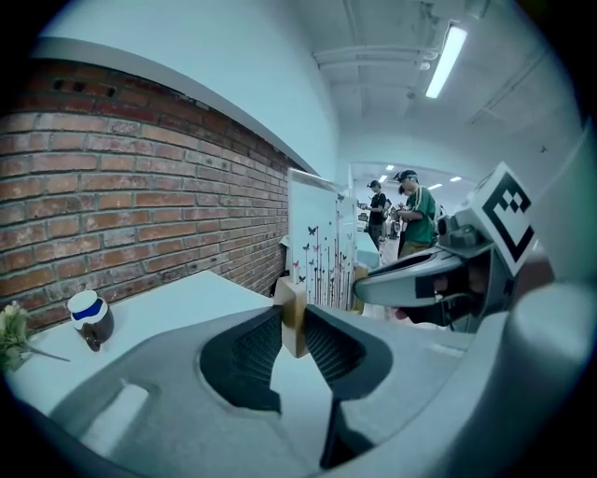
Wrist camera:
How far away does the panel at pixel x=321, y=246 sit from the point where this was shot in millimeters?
approx. 119 millimeters
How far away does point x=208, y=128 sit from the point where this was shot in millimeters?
approx. 459 millimeters
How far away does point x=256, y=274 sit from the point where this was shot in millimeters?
approx. 962 millimeters
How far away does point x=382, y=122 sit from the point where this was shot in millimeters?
approx. 2068 millimeters
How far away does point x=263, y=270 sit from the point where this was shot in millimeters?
approx. 1039 millimeters
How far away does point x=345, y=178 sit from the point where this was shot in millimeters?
approx. 2594 millimeters
